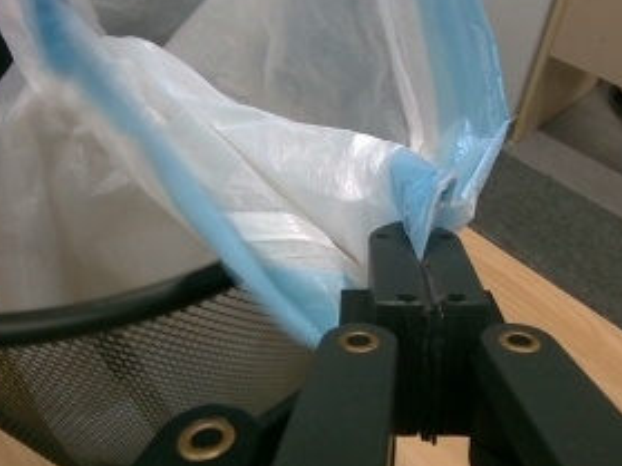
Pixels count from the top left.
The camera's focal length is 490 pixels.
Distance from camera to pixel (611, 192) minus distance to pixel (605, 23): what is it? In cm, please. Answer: 19.5
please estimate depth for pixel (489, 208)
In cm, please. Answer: 136.1
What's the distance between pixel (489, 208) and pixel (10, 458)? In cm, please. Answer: 125.3
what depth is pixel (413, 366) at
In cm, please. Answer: 7.9
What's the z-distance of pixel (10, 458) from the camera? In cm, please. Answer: 37.2
